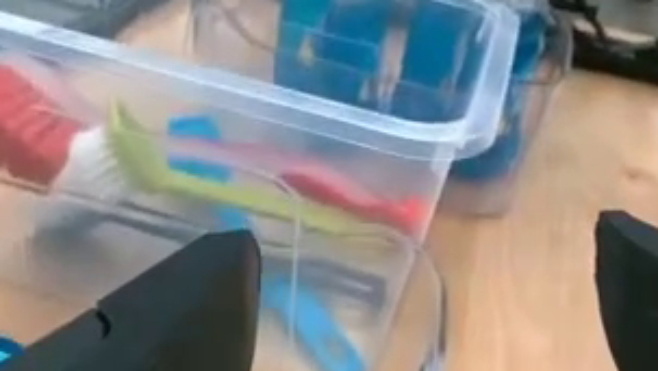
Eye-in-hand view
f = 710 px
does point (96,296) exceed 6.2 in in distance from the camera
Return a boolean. True
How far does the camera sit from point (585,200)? Approx. 20 in
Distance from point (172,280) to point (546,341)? Approx. 13 in
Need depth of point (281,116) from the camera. Approx. 10 in
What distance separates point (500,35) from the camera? Approx. 13 in
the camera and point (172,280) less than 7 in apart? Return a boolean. True
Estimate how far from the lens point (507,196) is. Approx. 19 in
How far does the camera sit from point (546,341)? Approx. 15 in
